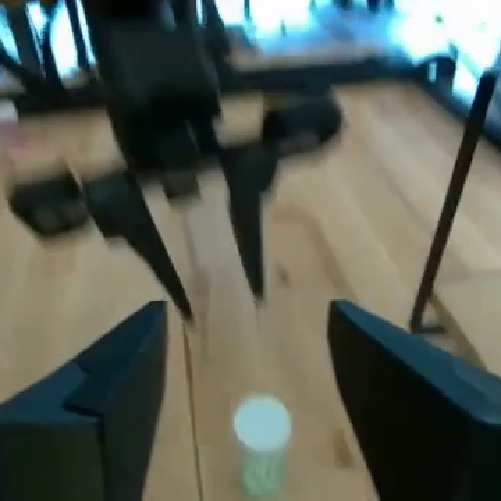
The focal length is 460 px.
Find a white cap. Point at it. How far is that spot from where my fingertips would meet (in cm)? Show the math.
Where the fingertips would meet: at (260, 328), depth ≈ 10.9 cm
White cap: at (263, 423), depth ≈ 20.3 cm
Forward = object depth - fingertip depth = 20.3 - 10.9 = 9.4 cm
Right of the fingertips ≈ 1.1 cm
Down from the fingertips ≈ 5.9 cm
Straight-line distance = √(forward² + right² + down²) = √(9.4² + 1.1² + 5.9²) = 11.2 cm
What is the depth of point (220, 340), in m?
0.319
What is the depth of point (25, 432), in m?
0.039
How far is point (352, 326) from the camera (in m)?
0.092
